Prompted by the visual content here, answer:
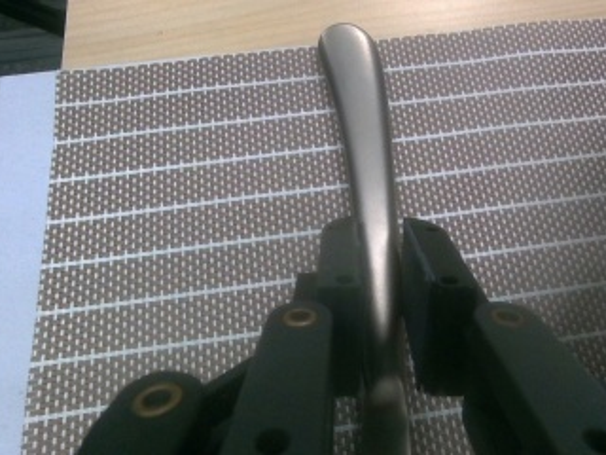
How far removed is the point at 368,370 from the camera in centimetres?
8.7

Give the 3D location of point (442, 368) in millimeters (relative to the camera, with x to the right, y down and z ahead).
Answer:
(26, 26, 75)

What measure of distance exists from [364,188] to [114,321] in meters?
0.07

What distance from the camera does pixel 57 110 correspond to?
132 millimetres

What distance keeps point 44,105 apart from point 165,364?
89 millimetres

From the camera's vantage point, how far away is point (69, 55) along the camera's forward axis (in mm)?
166

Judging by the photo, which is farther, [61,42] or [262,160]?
[61,42]

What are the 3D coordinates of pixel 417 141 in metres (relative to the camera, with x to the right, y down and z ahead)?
(0.035, -0.026, 0.121)

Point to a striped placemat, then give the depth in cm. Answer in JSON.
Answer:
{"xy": [175, 190], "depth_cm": 12.2}

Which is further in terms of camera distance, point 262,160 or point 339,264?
point 262,160

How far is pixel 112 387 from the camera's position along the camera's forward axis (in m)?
0.11

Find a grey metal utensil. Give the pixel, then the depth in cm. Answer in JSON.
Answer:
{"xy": [362, 122], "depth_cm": 9.8}

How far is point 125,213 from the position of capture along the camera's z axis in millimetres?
121

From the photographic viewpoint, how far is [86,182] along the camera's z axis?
0.409ft

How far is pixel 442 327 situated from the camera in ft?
0.24

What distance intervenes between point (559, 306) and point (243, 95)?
0.11m

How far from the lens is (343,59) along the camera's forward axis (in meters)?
0.10

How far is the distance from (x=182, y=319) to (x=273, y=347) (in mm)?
55

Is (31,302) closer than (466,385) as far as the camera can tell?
No
